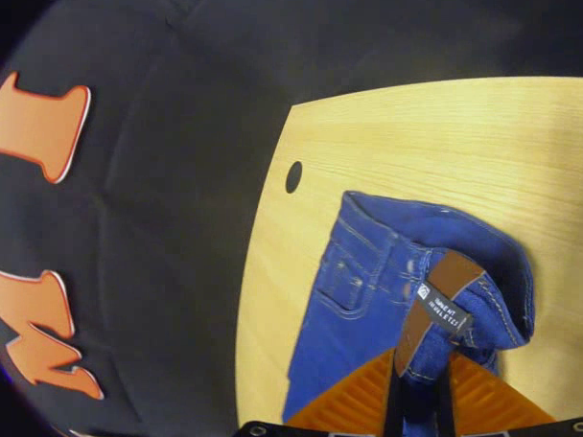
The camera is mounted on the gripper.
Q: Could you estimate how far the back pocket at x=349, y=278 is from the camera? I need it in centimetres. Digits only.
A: 29.6
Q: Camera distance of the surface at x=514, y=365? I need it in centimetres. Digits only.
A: 14.1
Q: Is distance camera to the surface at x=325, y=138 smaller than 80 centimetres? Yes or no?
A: Yes
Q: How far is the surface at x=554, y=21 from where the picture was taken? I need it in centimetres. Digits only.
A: 30.2
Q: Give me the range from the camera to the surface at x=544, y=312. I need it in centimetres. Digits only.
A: 13.3
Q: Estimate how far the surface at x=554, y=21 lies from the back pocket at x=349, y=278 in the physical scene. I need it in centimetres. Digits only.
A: 64.4
